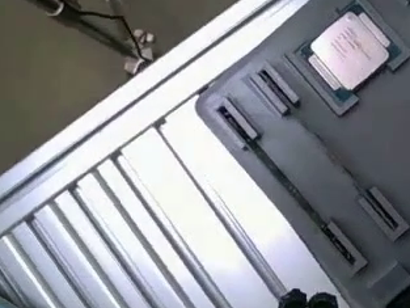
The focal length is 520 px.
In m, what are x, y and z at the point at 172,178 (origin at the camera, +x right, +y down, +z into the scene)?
(-0.022, 0.018, 0.372)

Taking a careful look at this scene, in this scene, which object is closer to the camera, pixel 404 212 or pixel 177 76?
pixel 404 212

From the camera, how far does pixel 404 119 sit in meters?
0.34

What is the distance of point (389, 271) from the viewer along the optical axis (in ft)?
1.09

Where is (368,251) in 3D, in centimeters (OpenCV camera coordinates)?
(11.0, 6.6, 33.7)

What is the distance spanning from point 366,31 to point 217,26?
10.3 centimetres

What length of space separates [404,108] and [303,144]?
73 millimetres

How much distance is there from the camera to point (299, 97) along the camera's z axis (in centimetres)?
34.6

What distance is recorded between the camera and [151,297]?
37.3 centimetres

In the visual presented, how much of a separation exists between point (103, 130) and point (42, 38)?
3.296ft

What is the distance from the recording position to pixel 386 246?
334 millimetres

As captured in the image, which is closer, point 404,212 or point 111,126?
point 404,212

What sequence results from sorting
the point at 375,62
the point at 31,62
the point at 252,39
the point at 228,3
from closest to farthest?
1. the point at 375,62
2. the point at 252,39
3. the point at 228,3
4. the point at 31,62

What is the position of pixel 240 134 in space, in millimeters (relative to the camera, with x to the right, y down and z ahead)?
(23, -13, 336)

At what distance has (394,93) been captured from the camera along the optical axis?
339mm

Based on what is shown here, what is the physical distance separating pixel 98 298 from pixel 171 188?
95mm

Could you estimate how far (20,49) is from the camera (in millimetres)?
1307

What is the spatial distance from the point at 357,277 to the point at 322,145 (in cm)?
9.2

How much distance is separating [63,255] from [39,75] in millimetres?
994

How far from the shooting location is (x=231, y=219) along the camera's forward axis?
0.36 metres

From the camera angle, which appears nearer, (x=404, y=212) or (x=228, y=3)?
(x=404, y=212)

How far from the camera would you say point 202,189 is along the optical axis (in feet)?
1.21

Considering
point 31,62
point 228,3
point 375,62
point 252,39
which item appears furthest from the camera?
point 31,62
